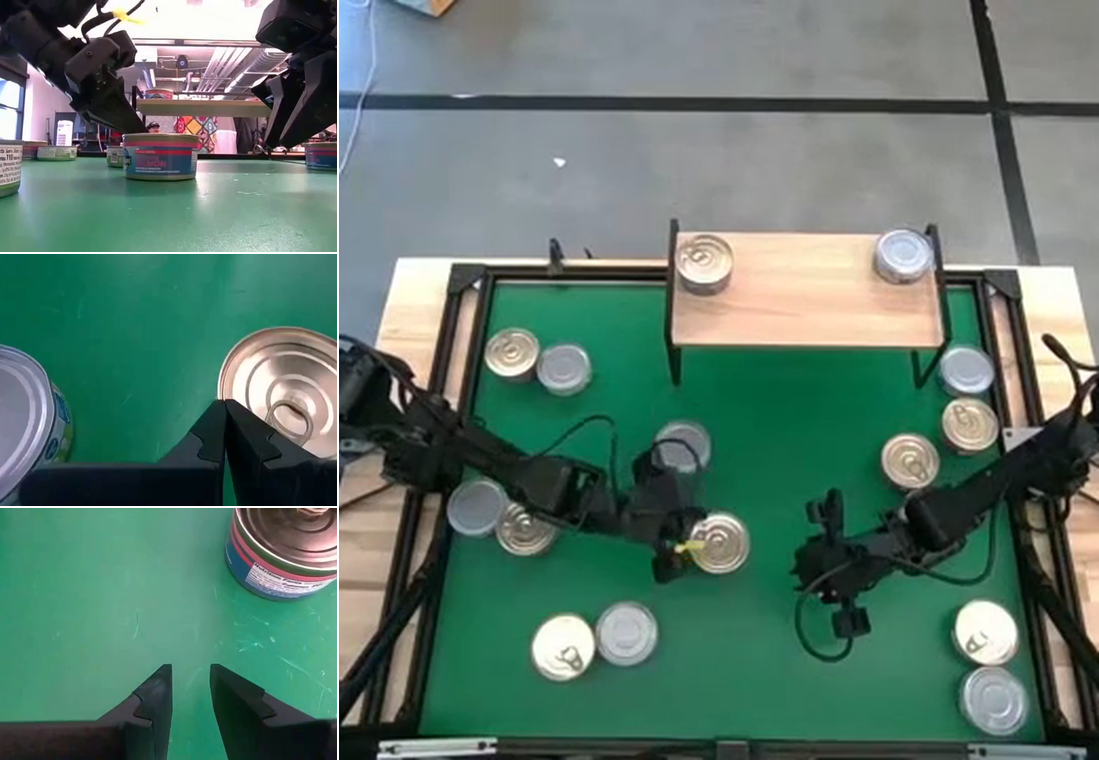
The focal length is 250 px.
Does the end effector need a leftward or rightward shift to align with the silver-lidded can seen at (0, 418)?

From what I can see, left.

